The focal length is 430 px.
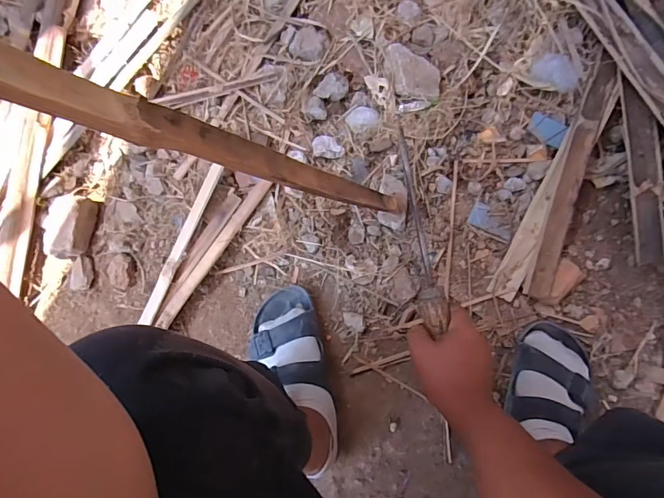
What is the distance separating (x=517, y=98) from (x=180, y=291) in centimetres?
61.9

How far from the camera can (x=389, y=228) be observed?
68.6 cm

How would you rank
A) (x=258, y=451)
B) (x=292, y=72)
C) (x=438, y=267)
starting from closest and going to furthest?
(x=258, y=451) < (x=438, y=267) < (x=292, y=72)

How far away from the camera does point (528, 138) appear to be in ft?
2.211

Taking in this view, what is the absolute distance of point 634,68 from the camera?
0.599 meters

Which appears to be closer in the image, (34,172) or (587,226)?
(587,226)

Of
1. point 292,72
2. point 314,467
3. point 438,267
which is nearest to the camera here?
point 314,467

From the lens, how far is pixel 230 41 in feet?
2.478

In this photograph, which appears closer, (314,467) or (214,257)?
(314,467)

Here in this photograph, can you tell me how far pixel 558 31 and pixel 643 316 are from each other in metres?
0.447

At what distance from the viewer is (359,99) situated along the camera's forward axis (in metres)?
0.702

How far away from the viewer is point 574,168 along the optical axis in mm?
628

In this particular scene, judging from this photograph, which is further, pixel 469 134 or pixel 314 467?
pixel 469 134

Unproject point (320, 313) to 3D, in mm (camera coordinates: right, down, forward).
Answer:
(-18, 103, 686)

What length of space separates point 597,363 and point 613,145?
0.337 meters

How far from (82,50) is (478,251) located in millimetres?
803

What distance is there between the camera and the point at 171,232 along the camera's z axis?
0.727 metres

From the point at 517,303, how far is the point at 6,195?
0.886 metres

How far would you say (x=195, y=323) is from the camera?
71.5 cm

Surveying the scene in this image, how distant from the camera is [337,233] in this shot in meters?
0.686

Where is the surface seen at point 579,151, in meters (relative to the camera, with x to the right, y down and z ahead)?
(0.364, -0.143, 0.629)

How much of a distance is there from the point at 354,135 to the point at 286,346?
0.350 m

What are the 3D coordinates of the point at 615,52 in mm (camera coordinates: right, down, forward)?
(403, -279, 608)
